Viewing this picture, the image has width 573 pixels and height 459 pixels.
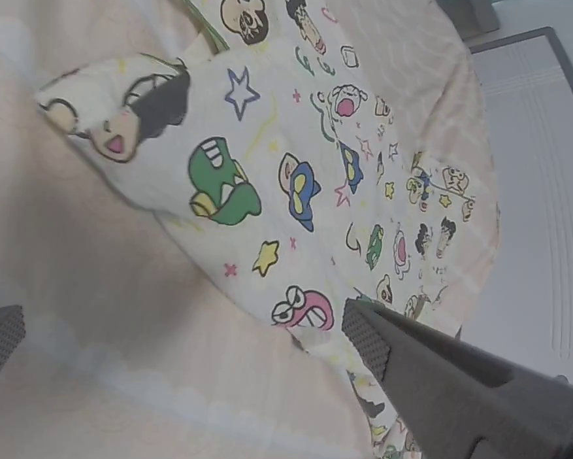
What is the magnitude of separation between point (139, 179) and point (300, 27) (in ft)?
0.735

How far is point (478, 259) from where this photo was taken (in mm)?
631

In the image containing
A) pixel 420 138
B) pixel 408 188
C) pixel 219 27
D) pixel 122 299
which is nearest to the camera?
pixel 122 299

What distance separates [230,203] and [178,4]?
0.384 feet

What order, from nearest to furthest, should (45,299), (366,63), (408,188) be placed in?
1. (45,299)
2. (366,63)
3. (408,188)

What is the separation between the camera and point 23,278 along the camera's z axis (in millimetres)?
103

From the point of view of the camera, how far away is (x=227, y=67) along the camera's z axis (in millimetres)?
146

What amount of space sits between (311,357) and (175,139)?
216 millimetres

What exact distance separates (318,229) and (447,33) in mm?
791

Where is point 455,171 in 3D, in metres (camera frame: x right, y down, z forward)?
(0.282, -0.082, 0.556)

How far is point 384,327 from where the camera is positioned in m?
0.089

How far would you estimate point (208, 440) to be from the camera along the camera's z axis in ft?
0.619

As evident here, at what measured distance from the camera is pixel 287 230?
8.21 inches

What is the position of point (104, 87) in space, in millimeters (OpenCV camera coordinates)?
(-67, -52, 107)

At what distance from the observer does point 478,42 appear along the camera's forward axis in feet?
4.028

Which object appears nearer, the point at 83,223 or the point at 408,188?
the point at 83,223

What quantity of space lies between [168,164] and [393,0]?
0.721 m

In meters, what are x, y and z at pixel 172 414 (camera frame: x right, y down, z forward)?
(-0.052, 0.099, 0.166)

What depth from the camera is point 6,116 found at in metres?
0.091

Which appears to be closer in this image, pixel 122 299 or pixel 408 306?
pixel 122 299

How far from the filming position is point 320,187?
251 millimetres

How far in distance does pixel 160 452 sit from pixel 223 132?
0.554 ft

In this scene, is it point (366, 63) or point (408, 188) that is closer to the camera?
point (366, 63)
